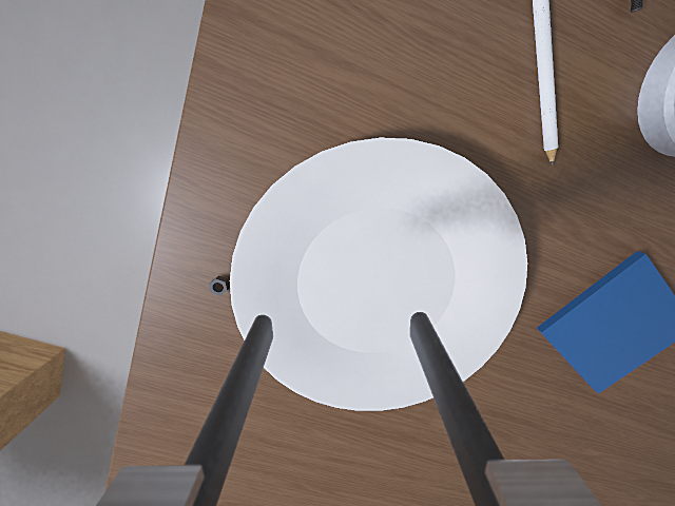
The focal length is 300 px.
<question>Hey, which is nearer the camera, the tile at (x=615, y=323) or the pen at (x=545, y=76)? Answer in a sentence.</question>
<answer>In the comparison between the tile at (x=615, y=323) and the pen at (x=545, y=76), the closer to the camera is the pen.</answer>
<question>Which of the plate at (x=378, y=269) and the spot at (x=108, y=127) is at the greater distance from the camera? Answer in a sentence.</question>
<answer>Of the plate at (x=378, y=269) and the spot at (x=108, y=127), the more remote from the camera is the spot at (x=108, y=127).</answer>
<question>Depth of the nut at (x=216, y=289) from the viewer? Answer in a sentence.</question>
<answer>Judging by eye, the nut at (x=216, y=289) is 235 millimeters from the camera.</answer>
<question>Based on this photo, what's the distance between the pen at (x=545, y=76) and the tile at (x=615, y=323)? Answer in a sentence.</question>
<answer>The distance from the pen at (x=545, y=76) to the tile at (x=615, y=323) is 213 millimeters.</answer>
<question>What's the depth to the spot at (x=226, y=205)? Answer in a sentence.</question>
<answer>In camera coordinates, the spot at (x=226, y=205) has a depth of 217 millimeters.</answer>
<question>I need to know if the spot at (x=348, y=138) is closer than 300 millimeters to the camera. Answer yes or no.</question>
<answer>yes</answer>
